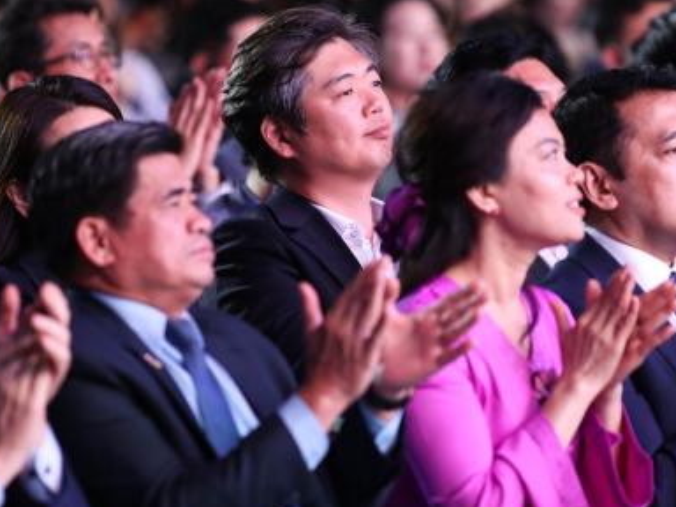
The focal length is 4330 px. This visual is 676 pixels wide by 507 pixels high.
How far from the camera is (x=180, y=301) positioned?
587 cm

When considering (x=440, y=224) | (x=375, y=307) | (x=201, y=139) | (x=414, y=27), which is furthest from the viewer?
(x=414, y=27)

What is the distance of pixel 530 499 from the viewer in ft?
19.9

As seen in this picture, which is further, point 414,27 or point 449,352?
point 414,27

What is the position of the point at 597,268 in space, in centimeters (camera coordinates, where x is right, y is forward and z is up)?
(44, 727, -3)

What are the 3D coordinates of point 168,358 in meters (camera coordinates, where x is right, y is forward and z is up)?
(-0.23, 5.86, -0.14)

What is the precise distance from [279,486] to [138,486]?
0.20 m

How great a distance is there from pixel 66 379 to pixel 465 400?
705 millimetres

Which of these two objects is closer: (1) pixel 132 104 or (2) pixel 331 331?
(2) pixel 331 331

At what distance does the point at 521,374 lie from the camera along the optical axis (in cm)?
639

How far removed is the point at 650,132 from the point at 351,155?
53 centimetres

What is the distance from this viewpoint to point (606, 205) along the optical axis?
7372mm

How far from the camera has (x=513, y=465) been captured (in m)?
6.08

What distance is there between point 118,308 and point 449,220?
0.86m

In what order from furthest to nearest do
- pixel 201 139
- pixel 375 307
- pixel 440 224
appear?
pixel 201 139, pixel 440 224, pixel 375 307

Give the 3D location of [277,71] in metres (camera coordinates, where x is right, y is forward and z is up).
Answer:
(-0.11, 7.68, 0.32)

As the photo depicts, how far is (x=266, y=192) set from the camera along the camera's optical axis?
863cm

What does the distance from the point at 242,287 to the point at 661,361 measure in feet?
2.40

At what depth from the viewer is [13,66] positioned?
1008 centimetres

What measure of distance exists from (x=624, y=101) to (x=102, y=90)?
3.12ft

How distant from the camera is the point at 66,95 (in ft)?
24.1

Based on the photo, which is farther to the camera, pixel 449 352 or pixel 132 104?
pixel 132 104

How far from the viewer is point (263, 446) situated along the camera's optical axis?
5510 mm
